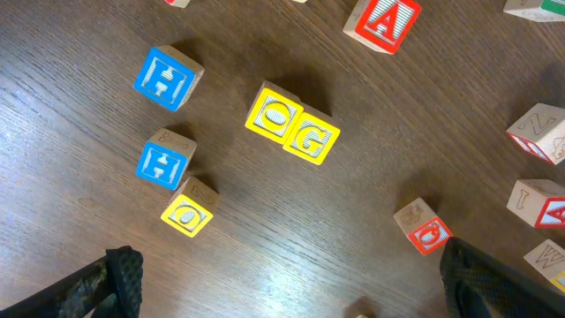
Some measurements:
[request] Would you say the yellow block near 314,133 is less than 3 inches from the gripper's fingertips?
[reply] No
